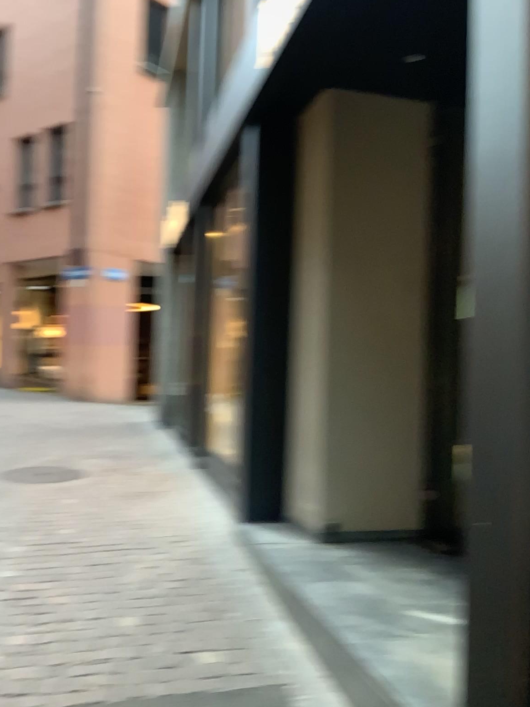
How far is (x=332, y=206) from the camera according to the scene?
425 centimetres

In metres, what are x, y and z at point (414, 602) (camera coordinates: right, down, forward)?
(0.60, 1.00, 2.96)

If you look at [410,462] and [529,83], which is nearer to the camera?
[529,83]

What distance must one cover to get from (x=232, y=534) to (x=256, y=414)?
756mm

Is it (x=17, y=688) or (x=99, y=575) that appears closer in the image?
(x=17, y=688)

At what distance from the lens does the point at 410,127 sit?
4400 millimetres

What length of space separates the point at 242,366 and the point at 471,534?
3.08m

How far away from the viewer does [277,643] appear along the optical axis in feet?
9.92

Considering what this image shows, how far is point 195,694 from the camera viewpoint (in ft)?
8.49

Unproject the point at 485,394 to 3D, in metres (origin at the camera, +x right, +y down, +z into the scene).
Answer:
(0.51, 0.09, 1.68)

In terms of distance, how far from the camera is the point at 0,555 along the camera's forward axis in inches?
159

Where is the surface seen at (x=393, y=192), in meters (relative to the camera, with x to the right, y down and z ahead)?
(0.76, -0.95, 4.35)

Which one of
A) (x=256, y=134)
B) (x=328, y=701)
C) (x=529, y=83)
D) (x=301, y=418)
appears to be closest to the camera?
(x=529, y=83)

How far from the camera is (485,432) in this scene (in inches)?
66.1

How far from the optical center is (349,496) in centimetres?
422

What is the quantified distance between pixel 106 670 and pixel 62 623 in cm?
50

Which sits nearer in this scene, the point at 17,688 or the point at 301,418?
the point at 17,688

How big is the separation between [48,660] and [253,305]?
2.51 m

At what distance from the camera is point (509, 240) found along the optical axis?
66.2 inches

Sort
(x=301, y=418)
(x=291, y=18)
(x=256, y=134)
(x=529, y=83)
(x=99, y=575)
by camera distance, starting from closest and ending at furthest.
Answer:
(x=529, y=83)
(x=291, y=18)
(x=99, y=575)
(x=301, y=418)
(x=256, y=134)

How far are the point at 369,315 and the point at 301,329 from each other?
1.33 ft

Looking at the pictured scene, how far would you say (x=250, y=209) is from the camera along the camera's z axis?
471cm

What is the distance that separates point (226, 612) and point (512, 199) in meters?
2.38
